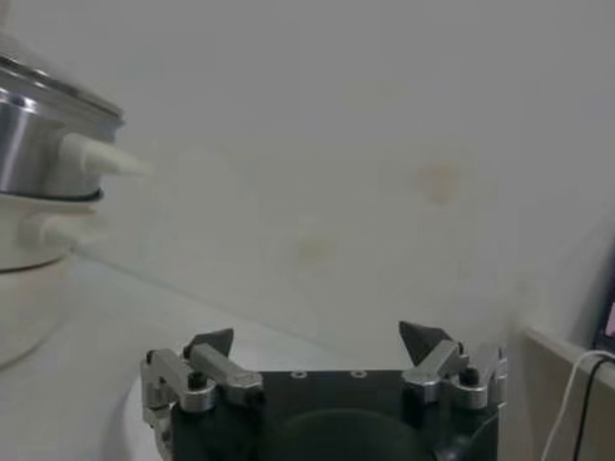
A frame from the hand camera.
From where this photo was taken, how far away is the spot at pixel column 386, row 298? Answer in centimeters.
Estimated at 69.9 cm.
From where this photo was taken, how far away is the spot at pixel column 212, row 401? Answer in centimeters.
Estimated at 14.5 cm.
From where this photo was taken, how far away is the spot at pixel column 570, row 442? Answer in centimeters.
Estimated at 56.6 cm.
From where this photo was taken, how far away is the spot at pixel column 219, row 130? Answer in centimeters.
Estimated at 65.9 cm.
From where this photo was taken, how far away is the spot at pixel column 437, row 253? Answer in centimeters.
Estimated at 69.8 cm.
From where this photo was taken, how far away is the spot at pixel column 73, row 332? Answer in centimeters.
Estimated at 42.2 cm.
